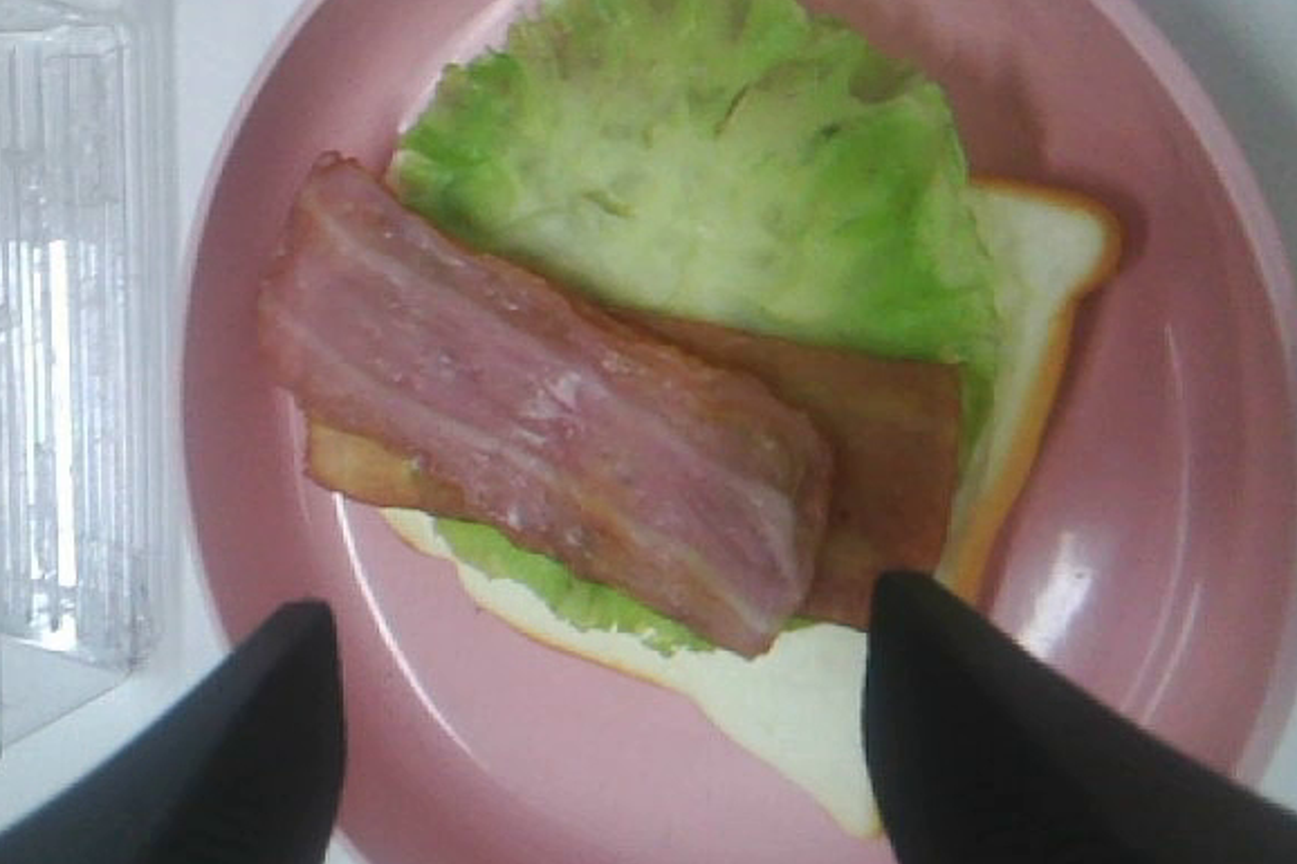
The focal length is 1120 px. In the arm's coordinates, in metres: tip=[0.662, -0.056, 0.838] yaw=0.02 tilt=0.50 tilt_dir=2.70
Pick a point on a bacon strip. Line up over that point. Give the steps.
Bacon strip: pixel (642, 463)
Where the gripper would land: (744, 527)
Offset right in the image ≈ -0.018 m
Offset up in the image ≈ 0.007 m
Image right, in the arm's axes = (cos(yaw), sin(yaw)) = (cos(0.02), sin(0.02)) = (1.000, 0.020)
Image up, in the arm's axes = (-sin(yaw), cos(yaw)) = (-0.020, 1.000)
Move = offset right × image right + offset up × image up = -0.018 × (1.000, 0.020) + 0.007 × (-0.020, 1.000) = (-0.018, 0.007) m
Target = tip + move = (0.662, -0.056) + (-0.018, 0.007) = (0.644, -0.049) m
Distance to move = √((-0.018)² + 0.007²) = 0.019 m
Already lined up (within 0.02 m)? 0.019 < 0.02, so yes
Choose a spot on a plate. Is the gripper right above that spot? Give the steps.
Plate: pixel (548, 800)
Where the gripper would land: (744, 527)
Offset right in the image ≈ -0.048 m
Offset up in the image ≈ -0.072 m
Image right, in the arm's axes = (cos(yaw), sin(yaw)) = (cos(0.02), sin(0.02)) = (1.000, 0.020)
Image up, in the arm's axes = (-sin(yaw), cos(yaw)) = (-0.020, 1.000)
Move = offset right × image right + offset up × image up = -0.048 × (1.000, 0.020) + (-0.072) × (-0.020, 1.000) = (-0.047, -0.073) m
Target = tip + move = (0.662, -0.056) + (-0.047, -0.073) = (0.615, -0.129) m
Distance to move = √((-0.047)² + (-0.073)²) = 0.087 m
Lined up (within 0.02 m)? 0.087 ≥ 0.02, so no
